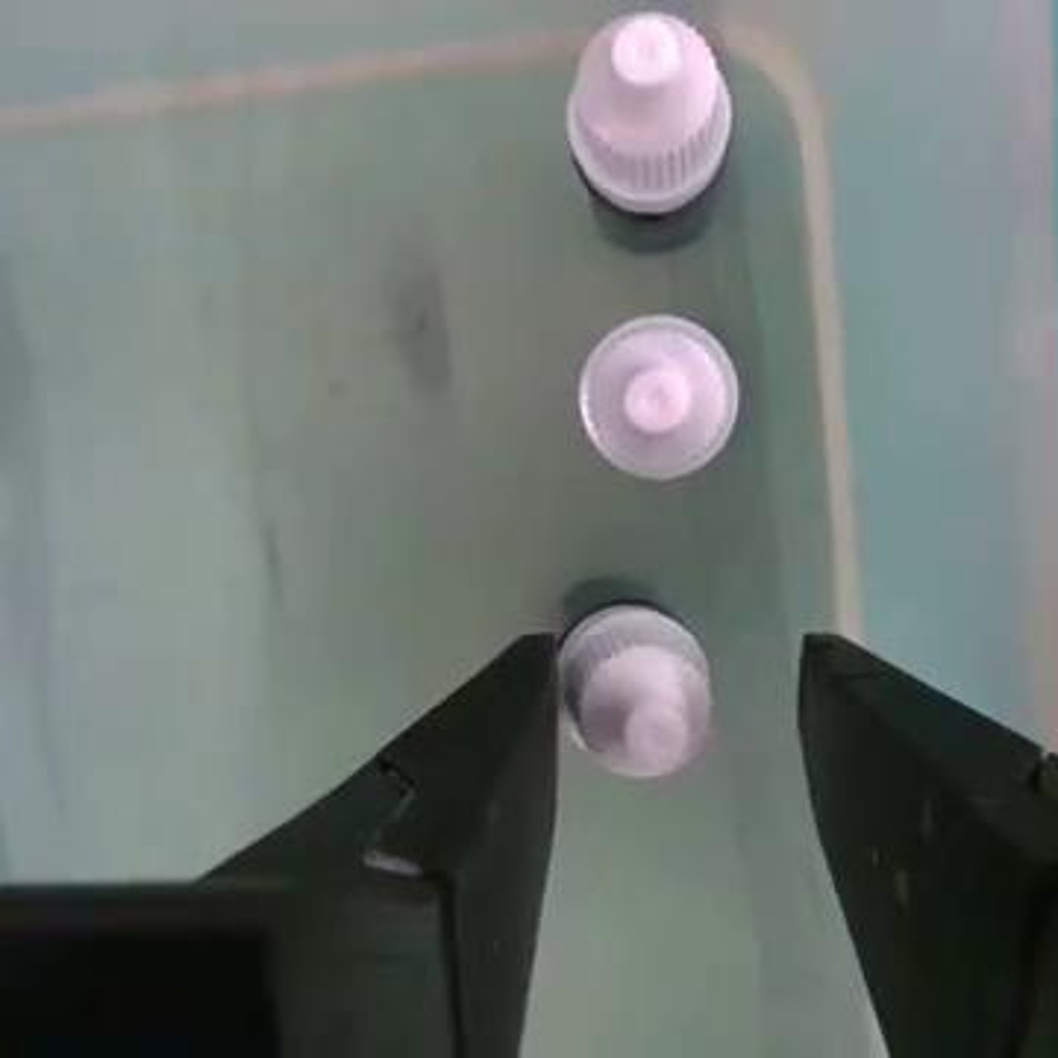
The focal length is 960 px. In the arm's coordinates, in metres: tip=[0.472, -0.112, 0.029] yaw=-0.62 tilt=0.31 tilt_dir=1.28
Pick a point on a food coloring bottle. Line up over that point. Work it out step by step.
Food coloring bottle: pixel (636, 683)
Where the gripper would land: (697, 682)
Error right in the image ≈ -0.006 m
Error up in the image ≈ 0.000 m
Image right, in the arm's axes = (cos(yaw), sin(yaw)) = (cos(-0.62), sin(-0.62)) = (0.814, -0.581)
Image up, in the arm's axes = (-sin(yaw), cos(yaw)) = (0.581, 0.814)
Move = error right × image right + error up × image up = -0.006 × (0.814, -0.581) + 0.000 × (0.581, 0.814) = (-0.005, 0.003) m
Goal = tip + move = (0.472, -0.112) + (-0.005, 0.003) = (0.467, -0.109) m
Distance to move = √((-0.005)² + 0.003²) = 0.006 m
Lined up before moving (within 0.02 m)? 0.006 < 0.02, so yes
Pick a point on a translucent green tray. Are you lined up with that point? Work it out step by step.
Translucent green tray: pixel (113, 442)
Where the gripper would land: (697, 682)
Error right in the image ≈ -0.089 m
Error up in the image ≈ 0.028 m
Image right, in the arm's axes = (cos(yaw), sin(yaw)) = (cos(-0.62), sin(-0.62)) = (0.814, -0.581)
Image up, in the arm's axes = (-sin(yaw), cos(yaw)) = (0.581, 0.814)
Move = error right × image right + error up × image up = -0.089 × (0.814, -0.581) + 0.028 × (0.581, 0.814) = (-0.056, 0.075) m
Goal = tip + move = (0.472, -0.112) + (-0.056, 0.075) = (0.416, -0.037) m
Distance to move = √((-0.056)² + 0.075²) = 0.094 m
Lined up (within 0.02 m)? 0.094 ≥ 0.02, so no
